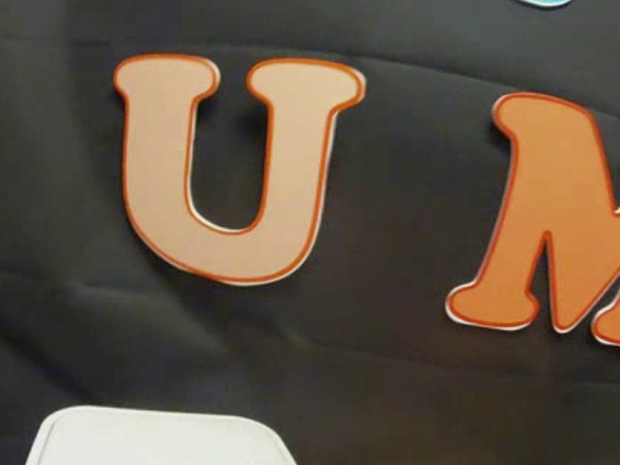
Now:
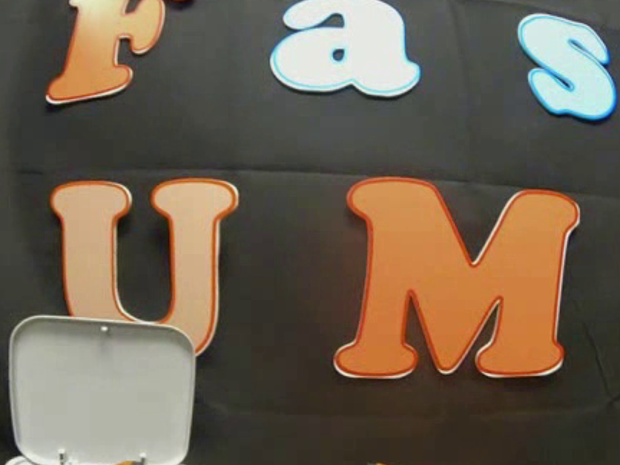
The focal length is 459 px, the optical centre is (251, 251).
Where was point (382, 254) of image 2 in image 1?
[524, 183]
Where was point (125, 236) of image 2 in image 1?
[206, 123]
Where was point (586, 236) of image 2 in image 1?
out of view
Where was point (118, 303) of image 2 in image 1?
[190, 203]
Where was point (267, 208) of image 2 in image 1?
[394, 108]
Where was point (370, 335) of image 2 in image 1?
[494, 276]
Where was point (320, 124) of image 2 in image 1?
[462, 20]
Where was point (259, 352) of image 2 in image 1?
[360, 281]
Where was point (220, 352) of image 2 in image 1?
[312, 275]
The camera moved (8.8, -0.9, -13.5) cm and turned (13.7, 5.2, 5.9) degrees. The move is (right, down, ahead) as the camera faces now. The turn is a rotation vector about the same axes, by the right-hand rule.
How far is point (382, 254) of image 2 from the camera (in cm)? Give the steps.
Same point in image 1: (524, 183)
Lens distortion: too large to triangulate
Depth by eye ≈ 66.3 cm
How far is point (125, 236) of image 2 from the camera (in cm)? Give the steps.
Same point in image 1: (206, 123)
Lens distortion: too large to triangulate
Depth by eye ≈ 77.6 cm
